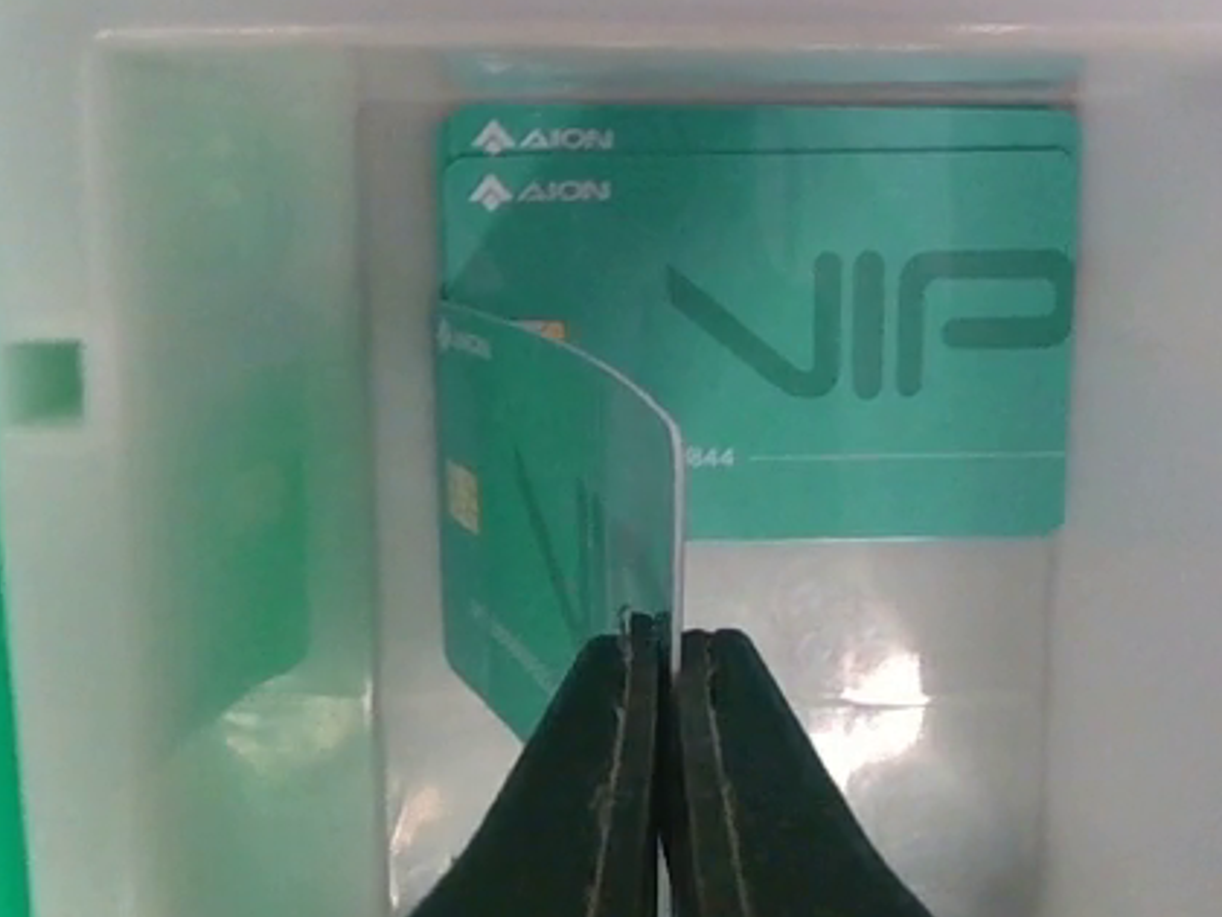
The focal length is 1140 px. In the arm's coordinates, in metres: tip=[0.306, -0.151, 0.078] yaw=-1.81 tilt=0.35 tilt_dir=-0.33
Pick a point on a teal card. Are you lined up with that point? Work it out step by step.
Teal card: at (533, 560)
Going straight down, the gripper lands at: (667, 691)
Gap right in the picture ≈ -0.014 m
Gap up in the picture ≈ -0.001 m
Picture right, in the arm's axes = (cos(yaw), sin(yaw)) = (cos(-1.81), sin(-1.81)) = (-0.237, -0.972)
Picture up, in the arm's axes = (-sin(yaw), cos(yaw)) = (0.972, -0.237)
Move = gap right × picture right + gap up × picture up = -0.014 × (-0.237, -0.972) + (-0.001) × (0.972, -0.237) = (0.002, 0.014) m
Target = tip + move = (0.306, -0.151) + (0.002, 0.014) = (0.308, -0.137) m
Distance to move = √(0.002² + 0.014²) = 0.014 m
Lined up (within 0.02 m)? 0.014 < 0.02, so yes
